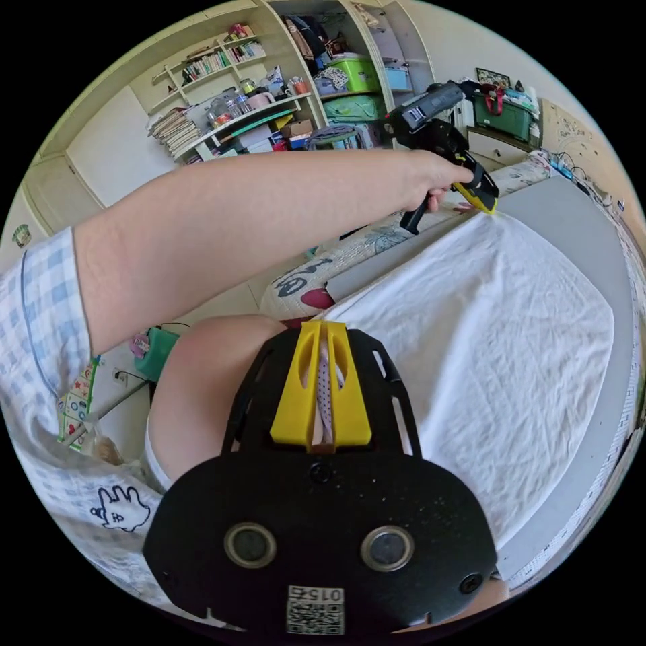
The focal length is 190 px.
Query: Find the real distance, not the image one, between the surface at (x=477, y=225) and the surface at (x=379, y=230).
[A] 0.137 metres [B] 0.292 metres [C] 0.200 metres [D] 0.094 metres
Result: [C]
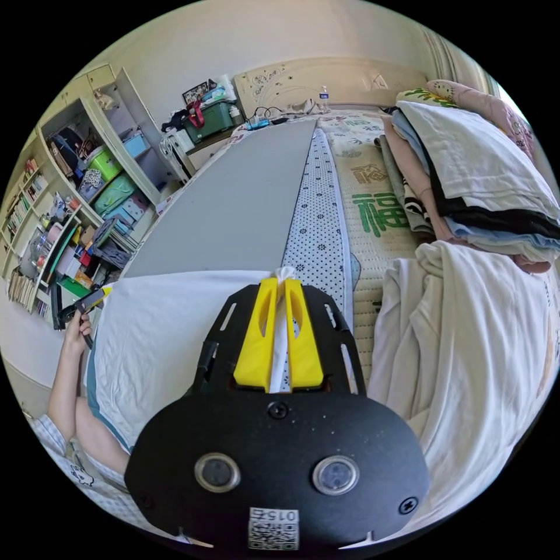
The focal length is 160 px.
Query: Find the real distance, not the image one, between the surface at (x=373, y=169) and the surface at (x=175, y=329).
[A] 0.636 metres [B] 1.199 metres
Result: [A]
